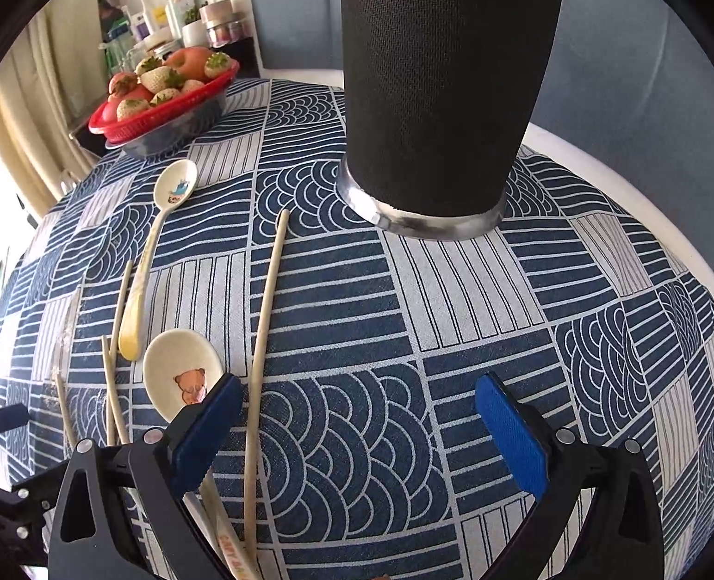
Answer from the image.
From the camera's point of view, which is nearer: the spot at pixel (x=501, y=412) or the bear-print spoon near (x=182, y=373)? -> spot at pixel (x=501, y=412)
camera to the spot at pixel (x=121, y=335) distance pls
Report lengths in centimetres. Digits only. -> 11.6
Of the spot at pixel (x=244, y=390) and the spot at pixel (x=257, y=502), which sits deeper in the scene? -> spot at pixel (x=244, y=390)
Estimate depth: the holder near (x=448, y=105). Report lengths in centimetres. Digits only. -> 9.5
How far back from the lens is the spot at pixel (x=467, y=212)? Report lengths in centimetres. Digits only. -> 14.7
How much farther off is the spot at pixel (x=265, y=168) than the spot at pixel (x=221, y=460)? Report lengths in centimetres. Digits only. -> 9.7
